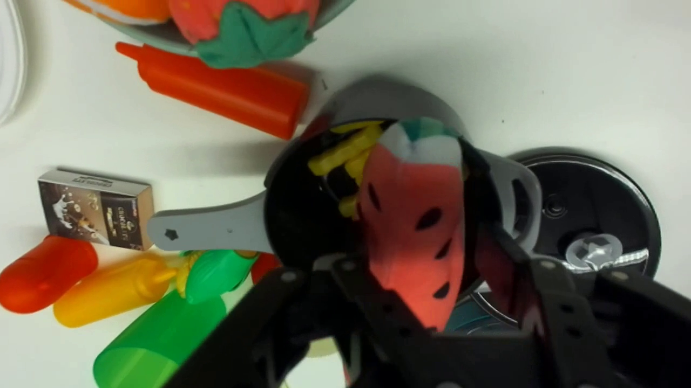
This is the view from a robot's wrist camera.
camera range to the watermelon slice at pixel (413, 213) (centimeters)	15
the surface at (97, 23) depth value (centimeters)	24
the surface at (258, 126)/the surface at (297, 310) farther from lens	surface at (258, 126)
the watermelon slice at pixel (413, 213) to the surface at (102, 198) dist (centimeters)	24
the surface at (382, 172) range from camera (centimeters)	16
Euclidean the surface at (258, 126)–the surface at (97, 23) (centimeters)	12
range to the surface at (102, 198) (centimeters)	28
